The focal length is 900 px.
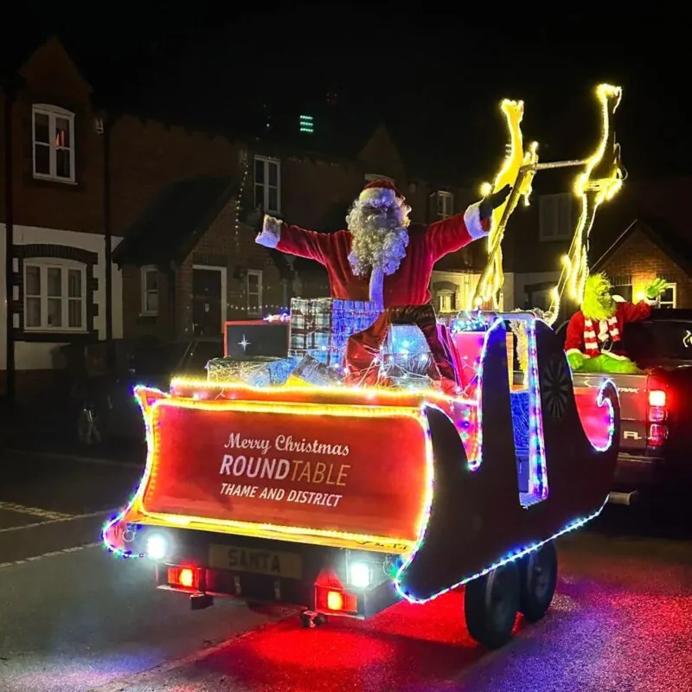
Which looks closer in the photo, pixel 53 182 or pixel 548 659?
pixel 548 659

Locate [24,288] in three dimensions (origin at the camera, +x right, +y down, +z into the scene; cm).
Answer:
(-648, -116, 1825)

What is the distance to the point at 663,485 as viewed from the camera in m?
7.25

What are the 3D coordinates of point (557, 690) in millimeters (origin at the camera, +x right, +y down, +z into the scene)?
(1032, 1681, 4414)

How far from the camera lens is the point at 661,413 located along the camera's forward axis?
7223 mm

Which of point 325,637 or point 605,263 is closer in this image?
point 325,637

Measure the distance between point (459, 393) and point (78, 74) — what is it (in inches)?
655

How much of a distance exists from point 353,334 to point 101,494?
5534 mm

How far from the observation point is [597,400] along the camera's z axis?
6023mm

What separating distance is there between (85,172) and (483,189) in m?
14.1

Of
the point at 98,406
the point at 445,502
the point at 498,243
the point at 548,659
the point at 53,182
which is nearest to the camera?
the point at 445,502

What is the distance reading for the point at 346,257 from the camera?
6.20 meters

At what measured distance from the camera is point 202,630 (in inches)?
213

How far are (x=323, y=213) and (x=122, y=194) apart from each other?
597cm

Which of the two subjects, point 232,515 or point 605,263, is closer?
point 232,515

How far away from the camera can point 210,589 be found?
455 centimetres

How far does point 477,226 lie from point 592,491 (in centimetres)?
184

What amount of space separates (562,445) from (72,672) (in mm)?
2955

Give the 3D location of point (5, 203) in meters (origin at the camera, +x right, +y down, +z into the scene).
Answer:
(-6.76, -2.83, 17.97)

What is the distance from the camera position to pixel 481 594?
4758mm

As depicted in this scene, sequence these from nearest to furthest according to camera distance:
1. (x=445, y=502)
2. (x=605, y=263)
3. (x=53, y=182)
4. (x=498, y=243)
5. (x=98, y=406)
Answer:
(x=445, y=502), (x=498, y=243), (x=98, y=406), (x=53, y=182), (x=605, y=263)

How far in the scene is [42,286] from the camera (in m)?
18.7

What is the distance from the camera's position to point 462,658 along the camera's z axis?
484 cm
